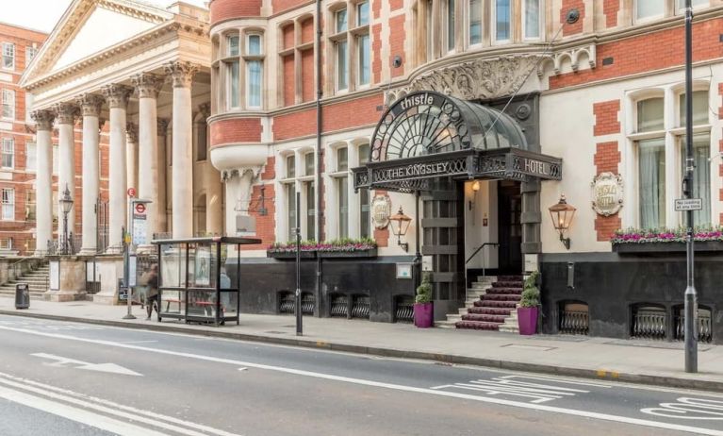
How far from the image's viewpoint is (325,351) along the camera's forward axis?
52.4 ft

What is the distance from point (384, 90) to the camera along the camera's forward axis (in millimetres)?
21594

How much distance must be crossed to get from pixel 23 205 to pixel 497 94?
159ft

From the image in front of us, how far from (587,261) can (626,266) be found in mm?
936

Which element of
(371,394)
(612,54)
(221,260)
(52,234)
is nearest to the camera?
(371,394)

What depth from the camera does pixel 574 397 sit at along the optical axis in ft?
33.5

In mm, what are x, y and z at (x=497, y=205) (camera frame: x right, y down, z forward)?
(3849, -361, 20875)

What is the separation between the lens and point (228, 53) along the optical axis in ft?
85.2

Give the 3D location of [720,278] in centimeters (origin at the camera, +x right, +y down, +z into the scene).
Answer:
(714, 121, 1463)

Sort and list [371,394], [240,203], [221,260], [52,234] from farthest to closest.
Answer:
[52,234]
[240,203]
[221,260]
[371,394]

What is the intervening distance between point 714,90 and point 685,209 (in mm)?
4735

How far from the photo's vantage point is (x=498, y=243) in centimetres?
2088

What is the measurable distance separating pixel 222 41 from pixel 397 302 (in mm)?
11511

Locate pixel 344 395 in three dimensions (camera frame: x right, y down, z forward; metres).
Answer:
(-0.24, 2.48, 10.27)

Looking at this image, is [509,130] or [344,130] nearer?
[509,130]

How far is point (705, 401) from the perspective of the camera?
397 inches

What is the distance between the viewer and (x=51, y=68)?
40562 millimetres

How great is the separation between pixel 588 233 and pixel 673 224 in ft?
6.12

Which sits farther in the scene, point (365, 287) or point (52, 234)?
point (52, 234)

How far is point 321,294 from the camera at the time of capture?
2305cm

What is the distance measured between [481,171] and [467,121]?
46.0 inches

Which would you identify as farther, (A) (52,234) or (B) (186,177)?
(A) (52,234)

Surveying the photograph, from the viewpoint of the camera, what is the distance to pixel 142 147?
33719mm
